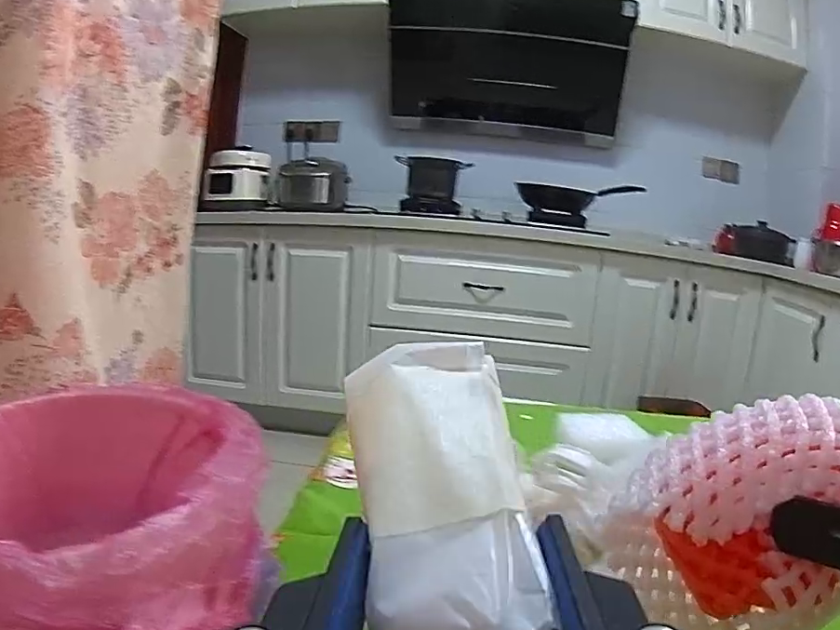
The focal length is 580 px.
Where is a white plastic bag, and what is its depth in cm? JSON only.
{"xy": [460, 589], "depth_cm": 10.1}
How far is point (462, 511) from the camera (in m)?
0.11
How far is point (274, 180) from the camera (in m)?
2.10
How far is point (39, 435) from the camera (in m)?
0.35
